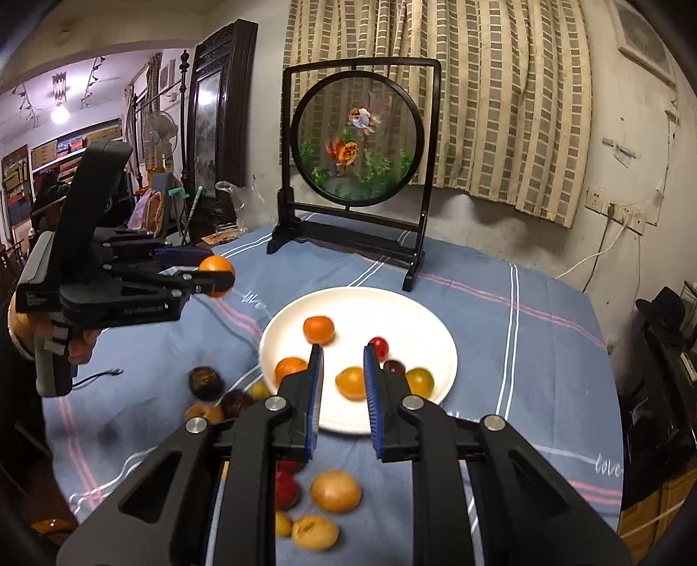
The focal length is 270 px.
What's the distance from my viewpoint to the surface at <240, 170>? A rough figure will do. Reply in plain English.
I'd say 61 inches.

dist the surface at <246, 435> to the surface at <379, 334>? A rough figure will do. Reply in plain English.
I get 13 inches.

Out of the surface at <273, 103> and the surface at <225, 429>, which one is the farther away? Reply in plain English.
The surface at <273, 103>, it's more distant.

